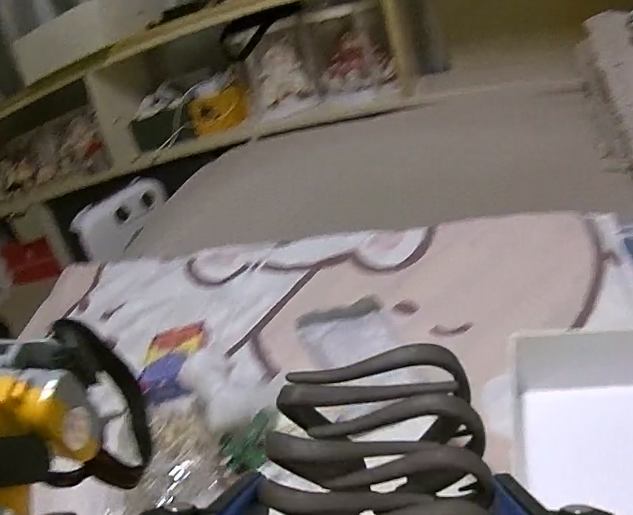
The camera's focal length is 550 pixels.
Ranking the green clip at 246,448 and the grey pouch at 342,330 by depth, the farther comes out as the grey pouch.
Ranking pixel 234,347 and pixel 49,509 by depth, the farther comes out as pixel 234,347.
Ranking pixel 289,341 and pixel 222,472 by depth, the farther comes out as pixel 289,341.
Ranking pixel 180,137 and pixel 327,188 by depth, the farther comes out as pixel 180,137.
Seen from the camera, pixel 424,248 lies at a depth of 561 mm.
